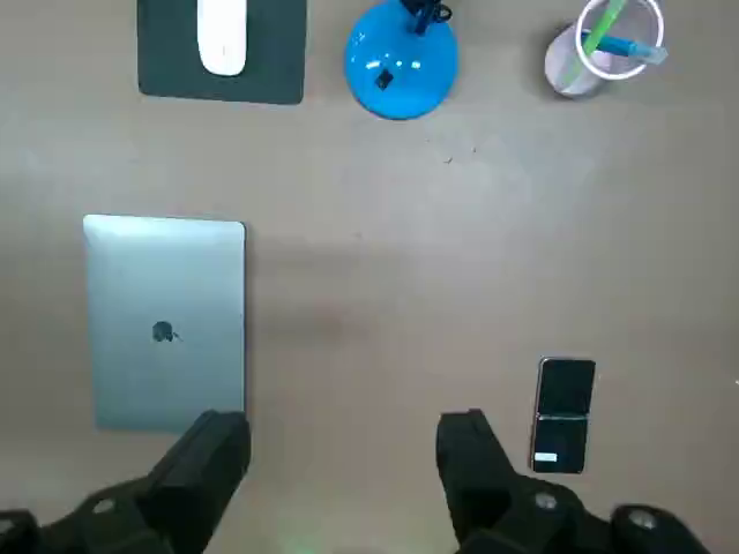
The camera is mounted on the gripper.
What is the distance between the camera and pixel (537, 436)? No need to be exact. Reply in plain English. Along the camera's viewing axis, pixel (537, 436) is 64 cm out.
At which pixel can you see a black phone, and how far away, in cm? (565, 413), 63 cm
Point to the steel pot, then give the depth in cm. I can't tell, because I don't see any steel pot.
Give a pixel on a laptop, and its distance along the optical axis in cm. (164, 322), 61 cm
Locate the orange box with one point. I can't find the orange box in this picture.
